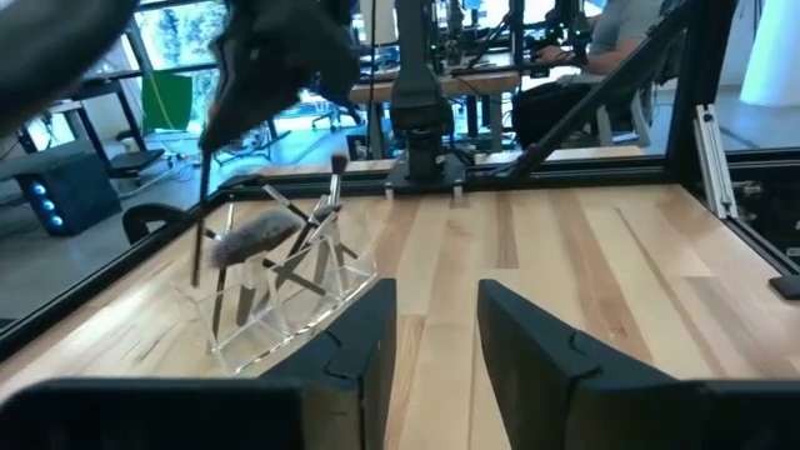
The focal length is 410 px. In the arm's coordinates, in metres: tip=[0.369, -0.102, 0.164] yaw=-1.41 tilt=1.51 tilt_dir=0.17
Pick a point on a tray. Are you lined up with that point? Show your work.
Tray: at (290, 300)
Spot straight below the gripper: below the image
Offset right in the image ≈ -0.143 m
Offset up in the image ≈ 0.245 m
Image right, in the arm's axes = (cos(yaw), sin(yaw)) = (cos(-1.41), sin(-1.41)) = (0.160, -0.987)
Image up, in the arm's axes = (-sin(yaw), cos(yaw)) = (0.987, 0.160)
Move = offset right × image right + offset up × image up = -0.143 × (0.160, -0.987) + 0.245 × (0.987, 0.160) = (0.219, 0.180) m
Target = tip + move = (0.369, -0.102) + (0.219, 0.180) = (0.588, 0.078) m
Length of the move = √(0.219² + 0.180²) = 0.283 m
Lined up (within 0.02 m)? 0.283 ≥ 0.02, so no
